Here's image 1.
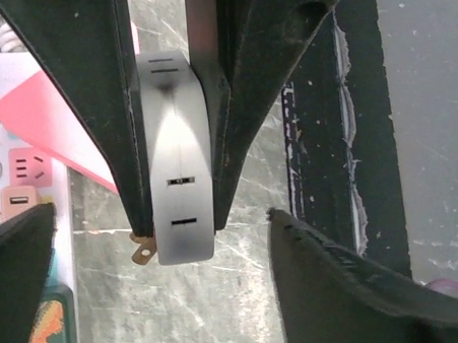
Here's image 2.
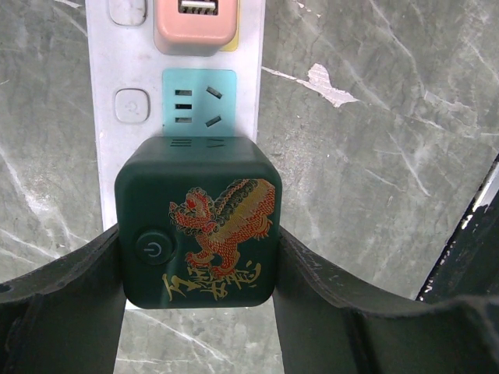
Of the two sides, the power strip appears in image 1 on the left.
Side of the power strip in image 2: left.
